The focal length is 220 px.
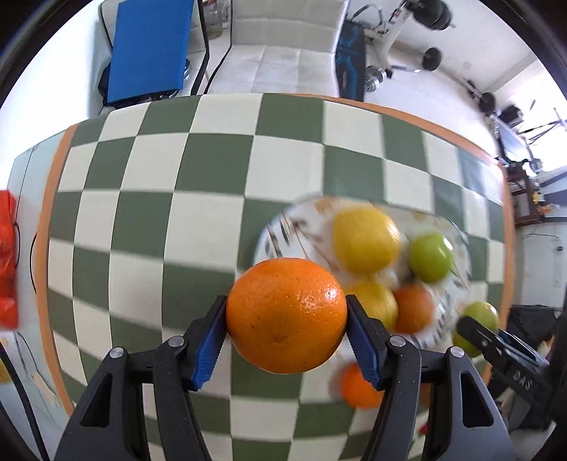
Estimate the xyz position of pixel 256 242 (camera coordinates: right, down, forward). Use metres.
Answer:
(-0.029, 0.001, 0.214)

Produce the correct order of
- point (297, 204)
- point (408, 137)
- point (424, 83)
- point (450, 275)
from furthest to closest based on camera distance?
point (424, 83), point (408, 137), point (450, 275), point (297, 204)

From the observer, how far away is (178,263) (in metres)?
0.204

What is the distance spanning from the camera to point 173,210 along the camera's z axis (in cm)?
20.8

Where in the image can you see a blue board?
(149, 46)

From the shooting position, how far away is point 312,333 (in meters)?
0.084

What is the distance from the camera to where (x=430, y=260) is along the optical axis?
7.10 inches

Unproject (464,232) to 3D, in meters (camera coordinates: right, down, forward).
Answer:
(0.269, -0.013, 0.245)

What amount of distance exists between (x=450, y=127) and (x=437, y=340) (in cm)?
178.7

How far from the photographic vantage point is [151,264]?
200 millimetres

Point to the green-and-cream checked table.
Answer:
[159,220]

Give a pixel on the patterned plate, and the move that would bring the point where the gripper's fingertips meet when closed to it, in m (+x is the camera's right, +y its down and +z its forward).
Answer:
[283,227], offset (-0.001, -0.047, 0.065)

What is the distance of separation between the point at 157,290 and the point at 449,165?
43.1 centimetres

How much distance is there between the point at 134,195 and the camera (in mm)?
204

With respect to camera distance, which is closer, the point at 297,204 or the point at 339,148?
the point at 297,204

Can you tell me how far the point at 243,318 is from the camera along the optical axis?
3.38 inches

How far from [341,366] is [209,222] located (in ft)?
0.698

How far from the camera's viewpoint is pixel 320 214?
20.5 cm

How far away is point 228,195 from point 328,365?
213 millimetres

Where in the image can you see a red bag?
[7,258]

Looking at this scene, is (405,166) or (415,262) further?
(405,166)
